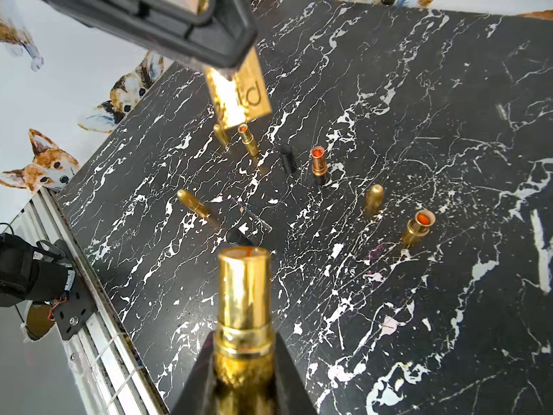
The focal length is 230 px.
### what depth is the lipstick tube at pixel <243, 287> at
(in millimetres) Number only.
67

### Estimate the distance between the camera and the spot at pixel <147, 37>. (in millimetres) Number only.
62

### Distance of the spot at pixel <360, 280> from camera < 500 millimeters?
yes

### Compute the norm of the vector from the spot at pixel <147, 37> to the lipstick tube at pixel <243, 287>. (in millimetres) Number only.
72

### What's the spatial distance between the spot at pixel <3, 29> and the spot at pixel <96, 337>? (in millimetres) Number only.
569

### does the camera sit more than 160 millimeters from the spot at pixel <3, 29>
yes

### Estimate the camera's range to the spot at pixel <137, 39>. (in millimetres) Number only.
63

